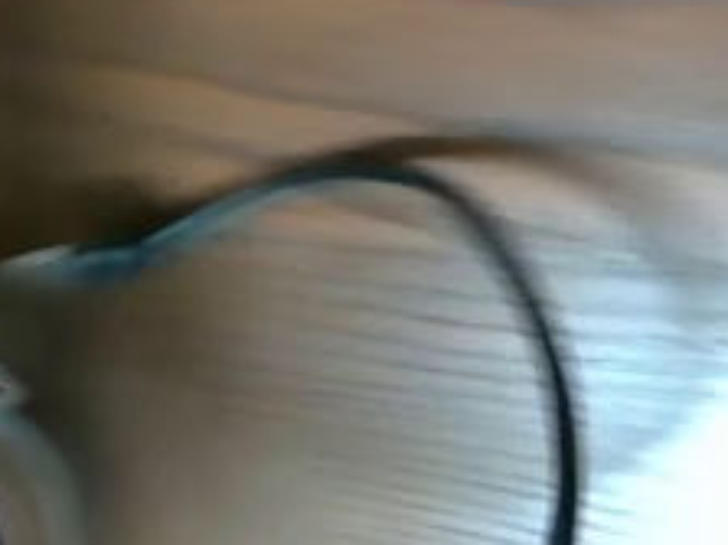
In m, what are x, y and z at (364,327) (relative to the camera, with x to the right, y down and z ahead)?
(0.001, 0.011, 0.217)

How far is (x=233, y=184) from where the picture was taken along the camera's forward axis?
0.224 m

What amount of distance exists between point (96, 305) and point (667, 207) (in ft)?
0.462

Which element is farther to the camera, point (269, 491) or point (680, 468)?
point (269, 491)

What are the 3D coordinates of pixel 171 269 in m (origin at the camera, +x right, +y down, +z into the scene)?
(-0.041, -0.001, 0.240)

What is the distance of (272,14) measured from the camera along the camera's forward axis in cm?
20.4

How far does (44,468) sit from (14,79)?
0.101m

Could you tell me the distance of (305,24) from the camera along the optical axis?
20.1 centimetres

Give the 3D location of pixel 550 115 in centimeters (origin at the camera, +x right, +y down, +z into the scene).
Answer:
(3.3, -2.7, 18.0)

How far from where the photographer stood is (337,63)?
200 mm

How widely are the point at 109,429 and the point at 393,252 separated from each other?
3.91 inches

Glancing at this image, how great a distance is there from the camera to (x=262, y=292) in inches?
9.00

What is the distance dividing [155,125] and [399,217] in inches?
2.37

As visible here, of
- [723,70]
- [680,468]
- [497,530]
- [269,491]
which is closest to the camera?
[723,70]

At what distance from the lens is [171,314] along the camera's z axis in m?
0.245

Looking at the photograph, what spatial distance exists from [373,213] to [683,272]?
62 mm

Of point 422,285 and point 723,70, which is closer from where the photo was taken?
point 723,70

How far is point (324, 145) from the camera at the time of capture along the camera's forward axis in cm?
20.8

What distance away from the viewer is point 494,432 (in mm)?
209

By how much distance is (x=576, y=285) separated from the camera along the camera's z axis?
0.189 meters

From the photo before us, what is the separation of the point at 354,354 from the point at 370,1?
72 mm

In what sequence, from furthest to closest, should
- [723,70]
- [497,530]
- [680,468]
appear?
1. [497,530]
2. [680,468]
3. [723,70]

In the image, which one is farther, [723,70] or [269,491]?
[269,491]
